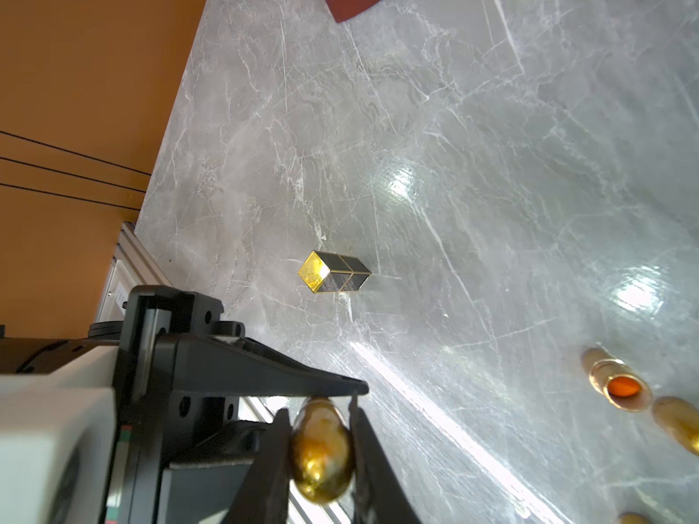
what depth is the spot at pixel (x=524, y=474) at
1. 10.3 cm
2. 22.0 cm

2.

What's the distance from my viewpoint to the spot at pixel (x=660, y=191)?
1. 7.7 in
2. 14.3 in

1.

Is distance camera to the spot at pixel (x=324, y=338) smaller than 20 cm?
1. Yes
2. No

2.

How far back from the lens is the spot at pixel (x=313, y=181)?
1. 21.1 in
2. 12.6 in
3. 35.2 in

2.

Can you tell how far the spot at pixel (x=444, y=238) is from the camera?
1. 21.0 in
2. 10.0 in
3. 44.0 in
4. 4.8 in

2.

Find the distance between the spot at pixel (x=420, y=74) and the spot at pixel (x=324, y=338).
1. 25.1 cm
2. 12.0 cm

1.

